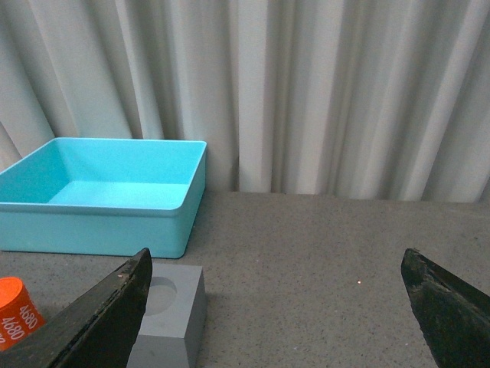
Query: Along the approach axis only, how far from the fingertips to the orange cylinder at (x=17, y=310)? No need to be exact.
Result: 13 centimeters
Query: Along the gripper frame's vertical axis, how far is the round-recess cube at (x=170, y=314) from where the gripper points? No need to be exact.
Result: down 19 centimeters
Query: to reach the round-recess cube at (x=170, y=314) do the jaws go right?
Result: no
Query: What's the along-axis gap between the gripper tips and the round-recess cube at (x=170, y=314)? No need to be exact.
Result: 12 centimeters
Query: In this wrist-cam shot, is the orange cylinder at (x=17, y=310) on the left or the right side of the fingers?
Result: left
